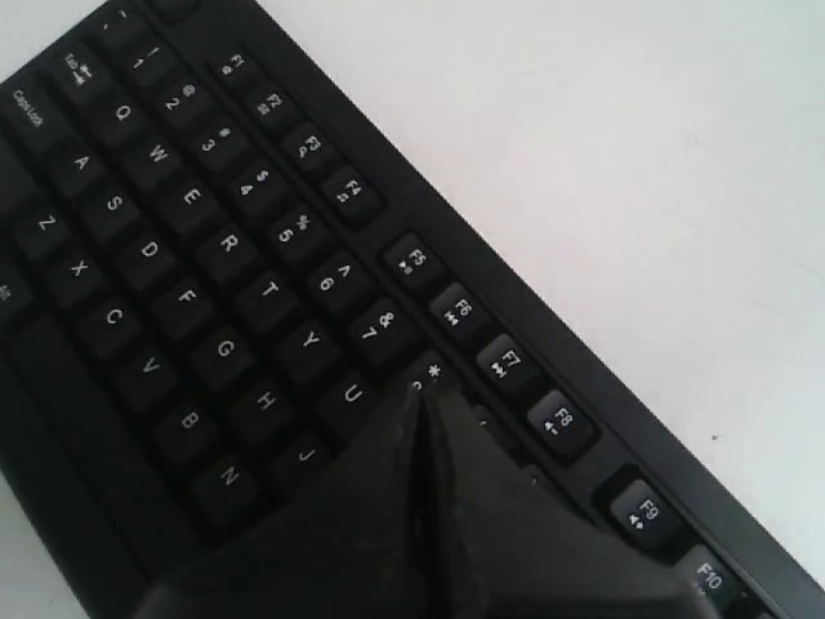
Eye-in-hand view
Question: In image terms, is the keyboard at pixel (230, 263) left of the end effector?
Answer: Yes.

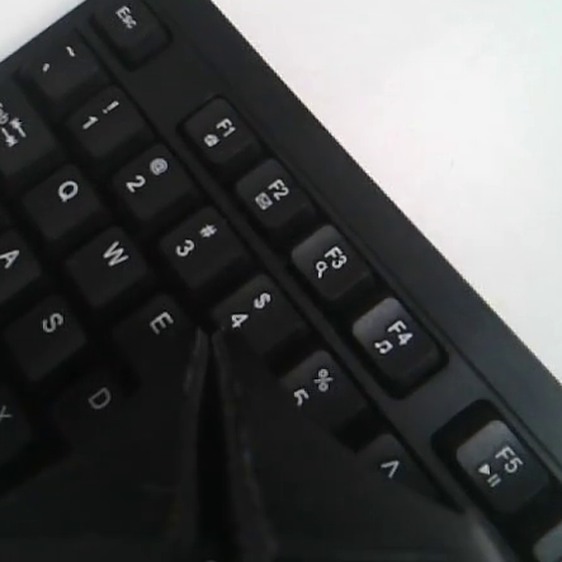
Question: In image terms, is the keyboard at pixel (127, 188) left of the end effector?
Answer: Yes.

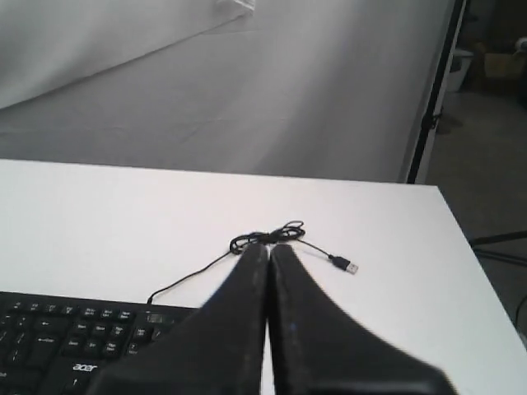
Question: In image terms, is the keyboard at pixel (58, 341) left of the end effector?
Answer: Yes.

